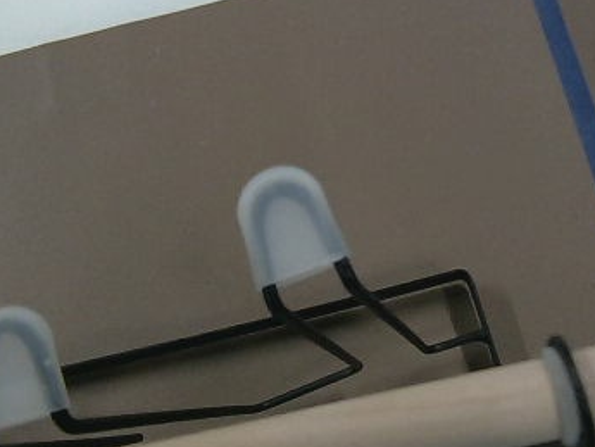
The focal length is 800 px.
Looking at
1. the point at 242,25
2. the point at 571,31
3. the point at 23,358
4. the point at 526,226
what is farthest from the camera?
the point at 242,25

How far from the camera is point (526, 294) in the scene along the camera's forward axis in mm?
316

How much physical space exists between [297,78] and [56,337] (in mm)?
153

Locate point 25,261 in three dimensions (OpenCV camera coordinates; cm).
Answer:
(-11.8, 1.6, 36.2)

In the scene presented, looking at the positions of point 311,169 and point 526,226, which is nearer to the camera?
point 526,226

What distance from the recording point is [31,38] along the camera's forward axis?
0.523 metres

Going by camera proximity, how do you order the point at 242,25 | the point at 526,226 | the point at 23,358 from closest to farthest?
the point at 23,358 → the point at 526,226 → the point at 242,25

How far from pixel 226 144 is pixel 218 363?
9.8 centimetres

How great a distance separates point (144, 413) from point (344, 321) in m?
0.088

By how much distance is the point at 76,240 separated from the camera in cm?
36.0

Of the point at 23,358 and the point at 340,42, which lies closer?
the point at 23,358

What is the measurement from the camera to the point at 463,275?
0.311 m

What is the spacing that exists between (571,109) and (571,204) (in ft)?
0.143

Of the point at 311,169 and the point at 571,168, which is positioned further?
the point at 311,169

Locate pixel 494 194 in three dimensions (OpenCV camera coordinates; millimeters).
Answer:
(83, -12, 331)

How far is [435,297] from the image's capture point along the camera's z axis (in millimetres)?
320

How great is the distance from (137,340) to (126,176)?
0.074 metres

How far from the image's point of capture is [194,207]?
355 millimetres

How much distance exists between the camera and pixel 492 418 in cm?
13.0

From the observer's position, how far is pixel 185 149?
1.196 ft

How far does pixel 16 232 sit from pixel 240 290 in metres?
0.107

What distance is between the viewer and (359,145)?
13.77 inches

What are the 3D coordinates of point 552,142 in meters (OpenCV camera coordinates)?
(0.109, -0.035, 0.334)
